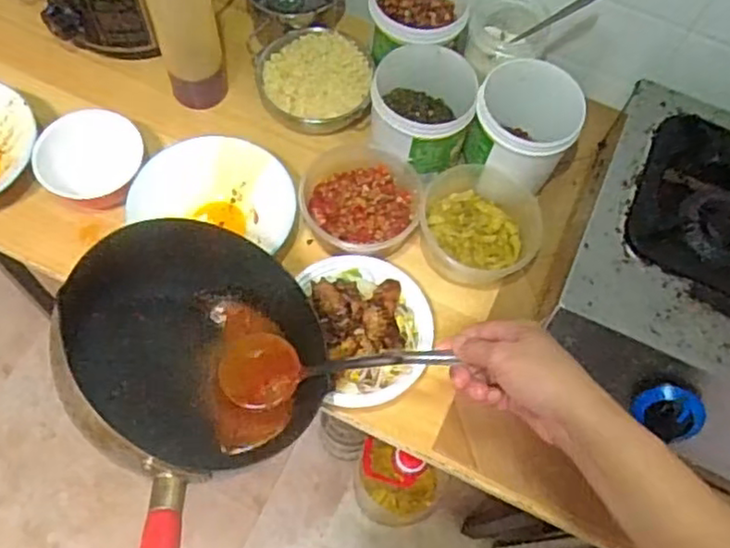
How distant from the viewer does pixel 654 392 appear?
0.607 m

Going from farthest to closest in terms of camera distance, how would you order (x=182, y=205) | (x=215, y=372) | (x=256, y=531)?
1. (x=256, y=531)
2. (x=182, y=205)
3. (x=215, y=372)

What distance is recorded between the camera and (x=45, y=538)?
4.203ft

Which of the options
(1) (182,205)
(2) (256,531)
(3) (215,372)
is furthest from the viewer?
(2) (256,531)

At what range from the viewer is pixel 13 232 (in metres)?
0.750

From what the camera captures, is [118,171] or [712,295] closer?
[712,295]

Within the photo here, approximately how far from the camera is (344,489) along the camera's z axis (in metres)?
1.352

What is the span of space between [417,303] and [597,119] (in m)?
0.339

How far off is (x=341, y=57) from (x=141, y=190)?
0.296m

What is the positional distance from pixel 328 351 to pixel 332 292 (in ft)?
0.191

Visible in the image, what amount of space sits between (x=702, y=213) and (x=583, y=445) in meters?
0.368

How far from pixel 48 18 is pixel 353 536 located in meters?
1.034

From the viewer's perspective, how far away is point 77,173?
2.438ft

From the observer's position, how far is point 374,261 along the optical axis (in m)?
0.709

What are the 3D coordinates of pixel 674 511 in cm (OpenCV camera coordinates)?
(17.0, 13.1, 37.5)

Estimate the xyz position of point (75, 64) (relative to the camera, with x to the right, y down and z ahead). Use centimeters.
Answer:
(-36.8, -26.6, 86.0)

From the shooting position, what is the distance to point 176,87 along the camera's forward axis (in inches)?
32.57

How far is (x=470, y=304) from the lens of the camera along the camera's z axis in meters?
0.739

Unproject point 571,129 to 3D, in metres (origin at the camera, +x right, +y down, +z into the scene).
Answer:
(0.220, -0.155, 0.725)

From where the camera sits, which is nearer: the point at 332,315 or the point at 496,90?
the point at 332,315

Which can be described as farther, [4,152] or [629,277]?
[4,152]

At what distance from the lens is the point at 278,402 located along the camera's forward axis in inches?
23.26

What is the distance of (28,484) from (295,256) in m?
0.897
